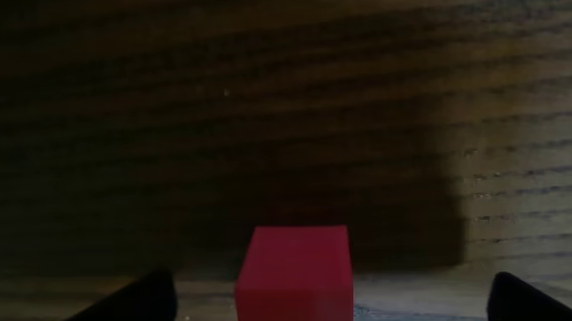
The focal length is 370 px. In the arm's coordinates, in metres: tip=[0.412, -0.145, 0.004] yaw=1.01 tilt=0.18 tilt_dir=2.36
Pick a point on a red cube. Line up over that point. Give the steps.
Red cube: pixel (295, 281)
Spot straight below the gripper: (328, 293)
Gap right in the picture ≈ -0.007 m
Gap up in the picture ≈ 0.012 m
Picture right, in the arm's axes = (cos(yaw), sin(yaw)) = (cos(1.01), sin(1.01)) = (0.532, 0.847)
Picture up, in the arm's axes = (-sin(yaw), cos(yaw)) = (-0.847, 0.532)
Move = gap right * picture right + gap up * picture up = -0.007 * (0.532, 0.847) + 0.012 * (-0.847, 0.532) = (-0.014, 0.000) m
Target = tip + move = (0.412, -0.145) + (-0.014, 0.000) = (0.398, -0.145) m
Distance to move = sqrt((-0.014)^2 + 0.000^2) = 0.014 m
Lined up before the move (within 0.02 m)? 0.014 < 0.02, so yes
